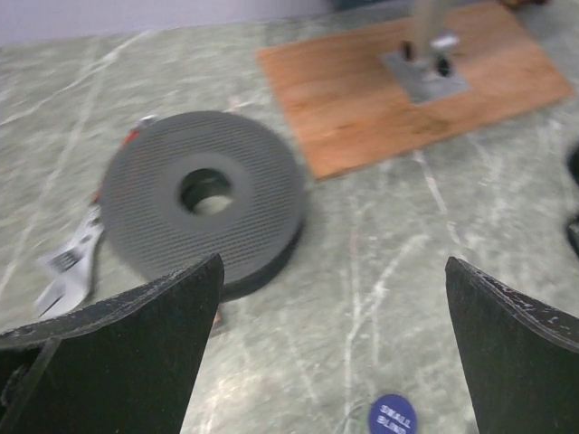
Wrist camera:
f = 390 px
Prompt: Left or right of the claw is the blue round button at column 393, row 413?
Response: Right

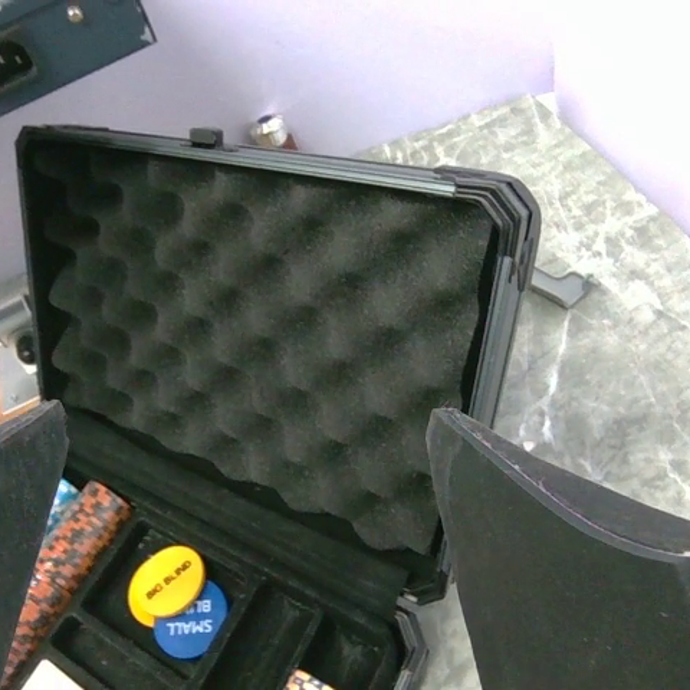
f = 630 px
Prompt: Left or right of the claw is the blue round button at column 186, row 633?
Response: Left

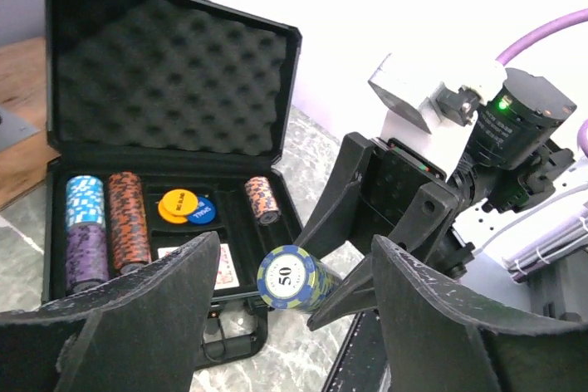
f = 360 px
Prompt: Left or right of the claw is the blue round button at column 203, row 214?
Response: Left

